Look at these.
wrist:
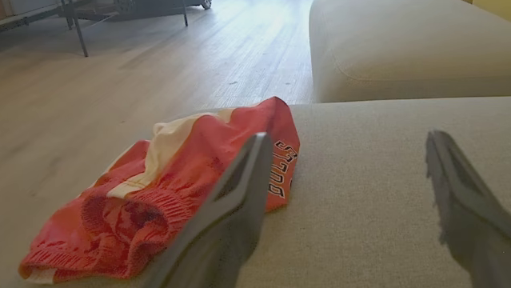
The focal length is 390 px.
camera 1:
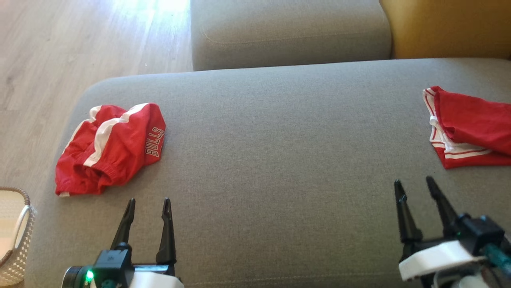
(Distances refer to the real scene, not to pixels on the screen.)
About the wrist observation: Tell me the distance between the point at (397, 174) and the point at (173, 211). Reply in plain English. From the point at (397, 174) to the point at (173, 211) it is 0.6 feet.
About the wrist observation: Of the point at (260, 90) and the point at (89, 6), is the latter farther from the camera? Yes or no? Yes.
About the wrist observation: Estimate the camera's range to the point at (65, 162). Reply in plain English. Seen from the camera, the point at (65, 162) lies at a depth of 4.3 feet.
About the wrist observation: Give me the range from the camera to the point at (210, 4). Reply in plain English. The point at (210, 4) lies at roughly 10.8 feet from the camera.
